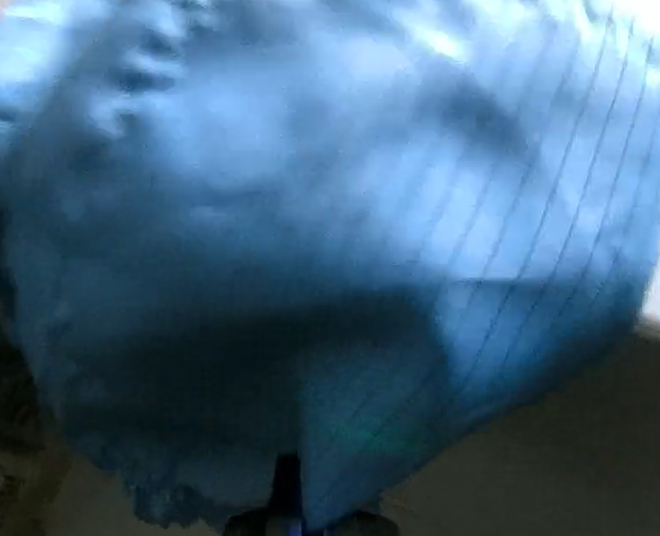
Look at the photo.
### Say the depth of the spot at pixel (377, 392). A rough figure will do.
Maybe 9 centimetres.

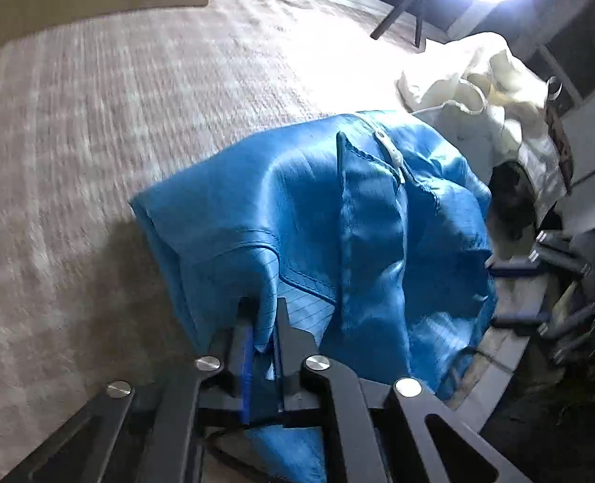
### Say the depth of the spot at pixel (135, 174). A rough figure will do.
Maybe 20 centimetres.

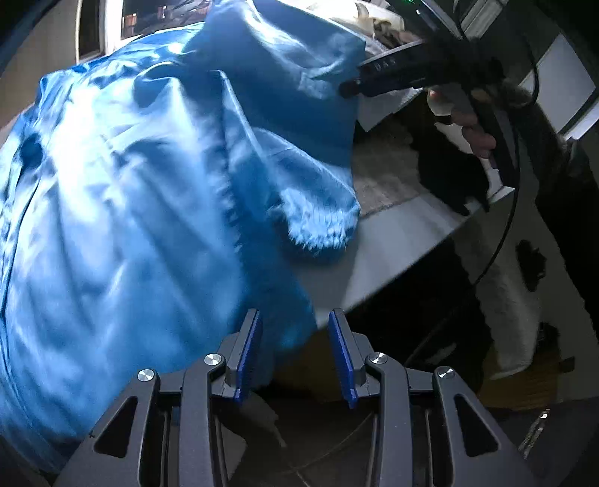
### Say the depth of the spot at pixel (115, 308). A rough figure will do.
Maybe 11 centimetres.

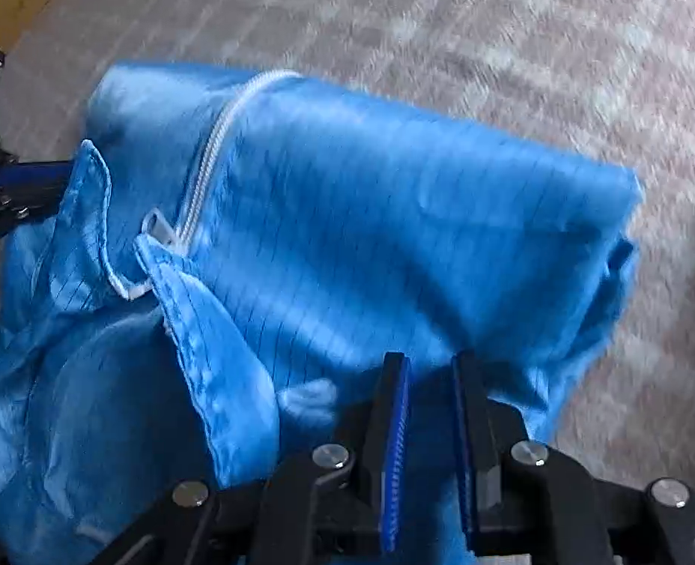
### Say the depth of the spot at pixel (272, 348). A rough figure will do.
Maybe 13 centimetres.

